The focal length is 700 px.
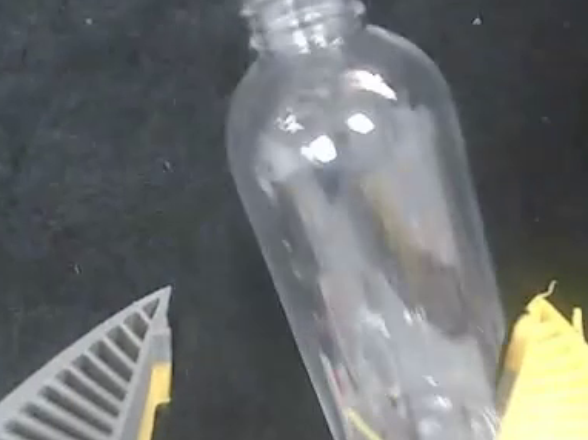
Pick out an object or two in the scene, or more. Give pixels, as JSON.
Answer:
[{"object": "capless bottle", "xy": [367, 239]}]

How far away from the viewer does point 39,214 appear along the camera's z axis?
15.8 cm

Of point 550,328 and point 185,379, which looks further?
point 185,379

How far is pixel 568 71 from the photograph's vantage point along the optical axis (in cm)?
15.3

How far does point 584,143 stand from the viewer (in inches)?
6.28

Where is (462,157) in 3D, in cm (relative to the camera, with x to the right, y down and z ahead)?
(3.7, -1.4, 15.7)

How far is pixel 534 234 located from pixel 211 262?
0.076 metres

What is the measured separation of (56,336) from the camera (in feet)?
0.560

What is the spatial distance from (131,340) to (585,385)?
0.070 metres

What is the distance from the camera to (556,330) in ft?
0.400

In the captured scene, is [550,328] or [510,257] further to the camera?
[510,257]

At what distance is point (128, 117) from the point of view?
0.494 ft

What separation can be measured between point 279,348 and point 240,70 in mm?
70

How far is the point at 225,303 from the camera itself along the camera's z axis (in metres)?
0.170

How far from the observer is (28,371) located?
0.174 meters

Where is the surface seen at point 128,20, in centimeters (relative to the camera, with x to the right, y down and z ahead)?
(-3.4, -4.1, 14.3)
